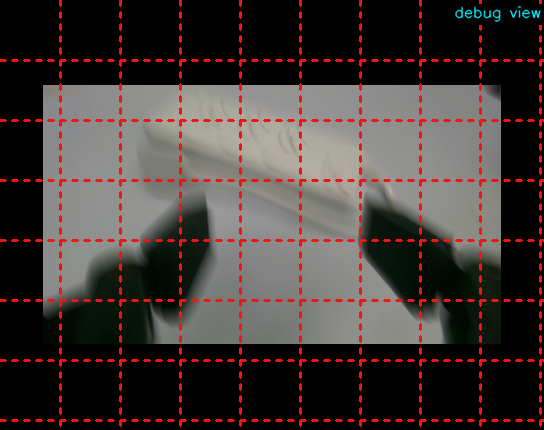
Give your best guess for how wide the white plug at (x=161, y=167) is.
0.036 metres

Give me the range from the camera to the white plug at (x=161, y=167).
0.197 metres

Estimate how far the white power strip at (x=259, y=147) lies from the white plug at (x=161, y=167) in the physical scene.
0.090 metres

